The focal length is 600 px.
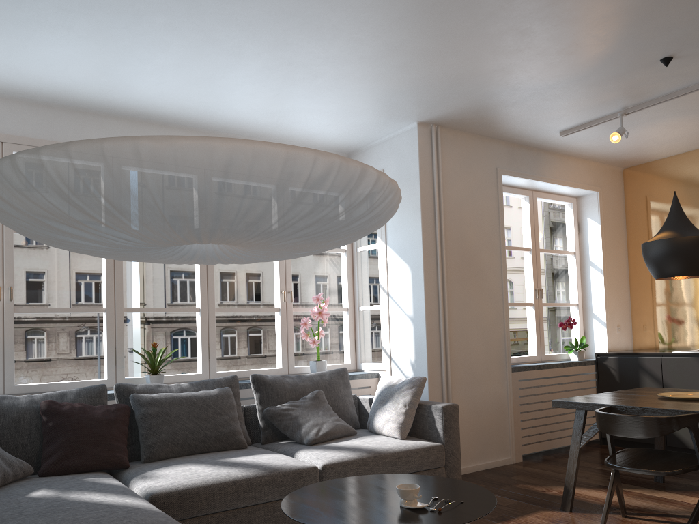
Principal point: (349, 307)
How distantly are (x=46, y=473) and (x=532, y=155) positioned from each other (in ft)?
15.1

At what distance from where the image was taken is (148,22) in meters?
3.14

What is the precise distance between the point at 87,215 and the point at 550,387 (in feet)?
15.2

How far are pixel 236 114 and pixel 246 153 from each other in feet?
10.2

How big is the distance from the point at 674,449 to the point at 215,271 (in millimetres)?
50978

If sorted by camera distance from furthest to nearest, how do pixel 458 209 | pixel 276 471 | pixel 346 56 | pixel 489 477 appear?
1. pixel 458 209
2. pixel 489 477
3. pixel 346 56
4. pixel 276 471

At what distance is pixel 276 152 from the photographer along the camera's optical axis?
1.61 metres

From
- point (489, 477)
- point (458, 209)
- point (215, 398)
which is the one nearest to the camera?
point (215, 398)

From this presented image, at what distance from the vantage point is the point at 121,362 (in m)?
4.28

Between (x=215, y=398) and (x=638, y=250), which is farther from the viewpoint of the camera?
(x=638, y=250)

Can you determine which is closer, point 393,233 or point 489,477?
point 489,477

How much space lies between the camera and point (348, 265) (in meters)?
5.45

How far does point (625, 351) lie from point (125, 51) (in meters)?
4.94

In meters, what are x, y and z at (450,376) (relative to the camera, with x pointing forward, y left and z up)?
(4.73, -0.79, -0.55)

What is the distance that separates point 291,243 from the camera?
2122mm

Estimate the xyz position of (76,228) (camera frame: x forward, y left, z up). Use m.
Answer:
(1.86, 0.84, 0.24)

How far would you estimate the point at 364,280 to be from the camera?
32.4 metres

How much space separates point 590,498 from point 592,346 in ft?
8.09

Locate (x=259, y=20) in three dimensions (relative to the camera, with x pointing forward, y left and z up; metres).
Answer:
(3.15, 0.47, 1.50)

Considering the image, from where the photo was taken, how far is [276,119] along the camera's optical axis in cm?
458

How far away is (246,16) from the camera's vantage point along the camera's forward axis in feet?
10.2

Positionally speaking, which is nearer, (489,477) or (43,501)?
(43,501)

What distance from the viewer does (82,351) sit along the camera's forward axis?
176 feet
